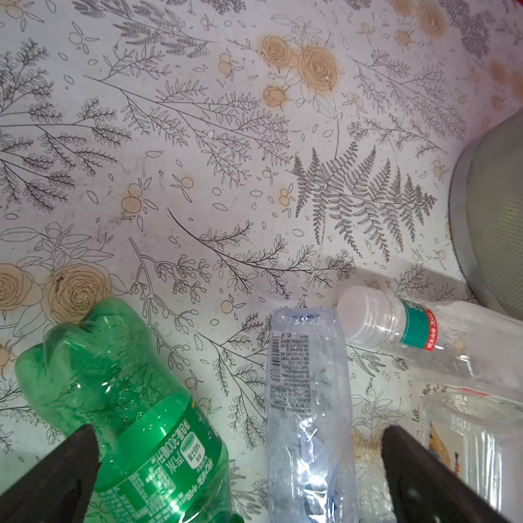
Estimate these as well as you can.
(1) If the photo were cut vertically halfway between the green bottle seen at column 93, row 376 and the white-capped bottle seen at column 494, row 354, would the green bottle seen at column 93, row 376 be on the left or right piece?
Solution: left
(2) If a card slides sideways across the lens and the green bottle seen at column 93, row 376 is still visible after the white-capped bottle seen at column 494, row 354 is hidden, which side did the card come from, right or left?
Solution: right
